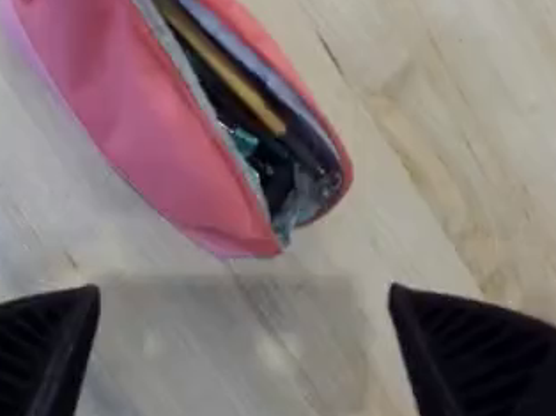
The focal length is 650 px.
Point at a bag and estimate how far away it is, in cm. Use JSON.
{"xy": [167, 69], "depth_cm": 32.8}
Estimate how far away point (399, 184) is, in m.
0.428
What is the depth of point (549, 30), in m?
0.444
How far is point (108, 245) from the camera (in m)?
0.399
